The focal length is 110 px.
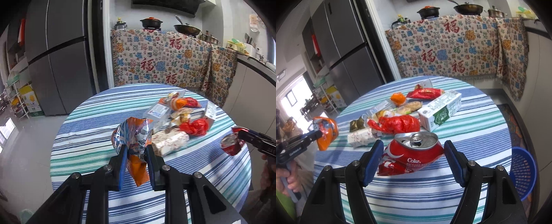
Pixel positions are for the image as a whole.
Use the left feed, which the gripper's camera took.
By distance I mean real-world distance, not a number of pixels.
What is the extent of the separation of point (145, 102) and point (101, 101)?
0.587 feet

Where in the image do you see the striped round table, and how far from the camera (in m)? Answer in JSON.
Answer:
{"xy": [83, 138], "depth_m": 0.268}

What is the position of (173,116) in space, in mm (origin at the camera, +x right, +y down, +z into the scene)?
(115, -8, 314)

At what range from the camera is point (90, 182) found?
6.1cm

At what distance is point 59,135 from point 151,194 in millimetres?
304

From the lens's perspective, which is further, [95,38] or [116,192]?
[95,38]

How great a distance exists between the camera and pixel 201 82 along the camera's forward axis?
3.198ft

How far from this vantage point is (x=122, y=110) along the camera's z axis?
36.7 centimetres

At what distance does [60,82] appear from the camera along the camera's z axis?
84.0 cm

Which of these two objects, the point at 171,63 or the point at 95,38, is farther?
the point at 171,63

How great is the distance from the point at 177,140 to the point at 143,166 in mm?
127

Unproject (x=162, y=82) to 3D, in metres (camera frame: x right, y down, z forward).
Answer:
(0.259, -0.359, 0.973)

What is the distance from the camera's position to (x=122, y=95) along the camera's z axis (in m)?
0.450

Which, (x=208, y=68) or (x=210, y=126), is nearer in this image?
(x=210, y=126)

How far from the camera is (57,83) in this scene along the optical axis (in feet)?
2.750

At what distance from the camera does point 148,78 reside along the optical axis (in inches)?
37.18

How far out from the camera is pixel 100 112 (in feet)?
1.175

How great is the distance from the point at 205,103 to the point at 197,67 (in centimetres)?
69.4

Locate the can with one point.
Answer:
(230, 144)
